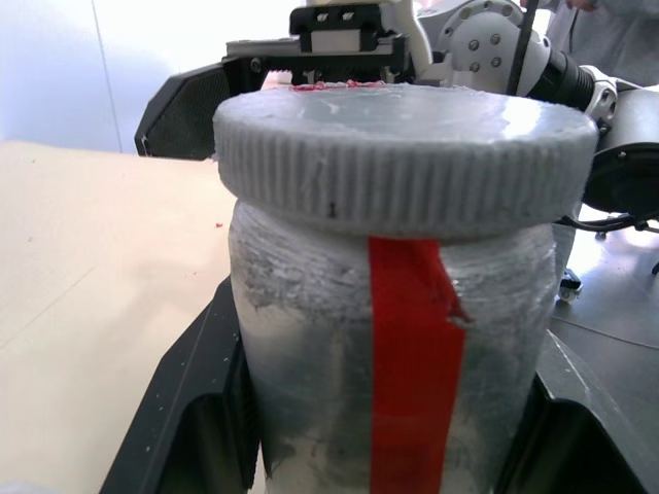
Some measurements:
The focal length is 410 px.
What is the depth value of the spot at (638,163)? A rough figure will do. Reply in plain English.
That's 243 mm.
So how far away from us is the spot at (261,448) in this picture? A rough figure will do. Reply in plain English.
Around 71 mm.
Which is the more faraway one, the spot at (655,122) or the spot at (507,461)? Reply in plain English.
The spot at (655,122) is more distant.
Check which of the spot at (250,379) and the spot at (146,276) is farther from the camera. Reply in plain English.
The spot at (146,276) is deeper.
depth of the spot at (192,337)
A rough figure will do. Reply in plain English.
Maybe 67 mm.
